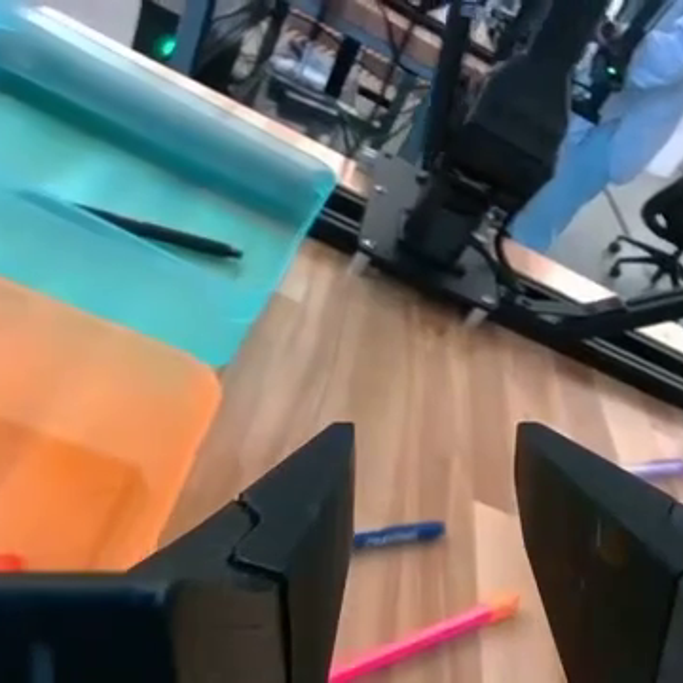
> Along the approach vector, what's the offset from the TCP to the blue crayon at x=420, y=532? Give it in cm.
17.1 centimetres ahead.
